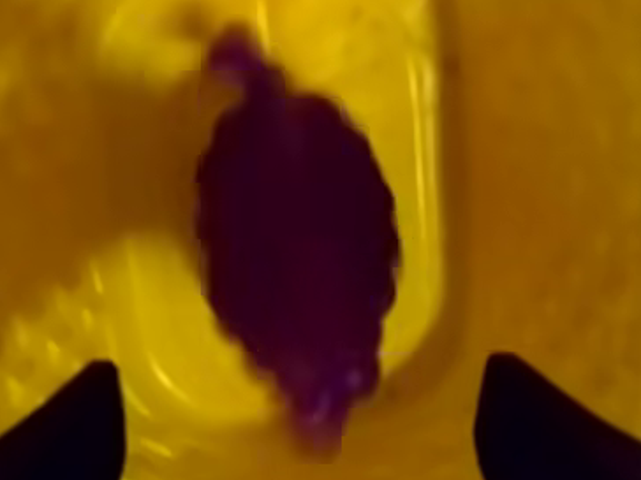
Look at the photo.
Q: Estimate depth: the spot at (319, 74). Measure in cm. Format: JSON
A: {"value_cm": 23.7}
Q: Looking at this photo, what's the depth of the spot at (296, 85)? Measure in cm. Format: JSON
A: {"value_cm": 23.8}
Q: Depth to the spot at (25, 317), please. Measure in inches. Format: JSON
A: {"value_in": 7.9}
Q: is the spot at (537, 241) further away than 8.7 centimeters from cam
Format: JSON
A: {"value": true}
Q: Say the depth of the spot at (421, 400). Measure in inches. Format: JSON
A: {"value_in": 10.7}
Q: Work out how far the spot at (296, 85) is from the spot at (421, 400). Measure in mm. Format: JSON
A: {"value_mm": 134}
